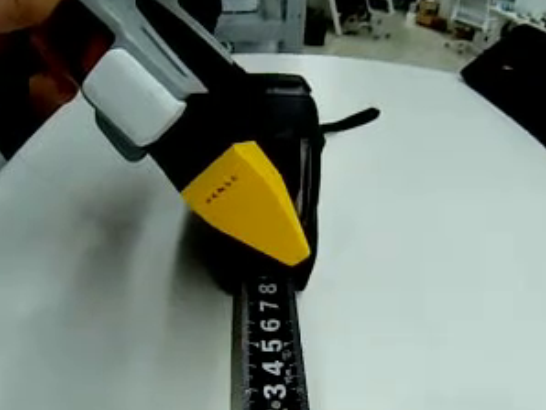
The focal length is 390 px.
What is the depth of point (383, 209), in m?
0.24
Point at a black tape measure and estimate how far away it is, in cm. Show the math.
Position in the image: (272, 377)
Opposite edges: (238, 384), (304, 376)
Size in the image = √((304 - 238)² + (384 - 376)²) = 66 px
Actual size ≈ 2.3 cm
Distance from the camera = focal length · actual size / size in the image = 390 · 2.3 / 66 = 13.6 cm
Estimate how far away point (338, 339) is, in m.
0.17
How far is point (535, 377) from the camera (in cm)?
15.5
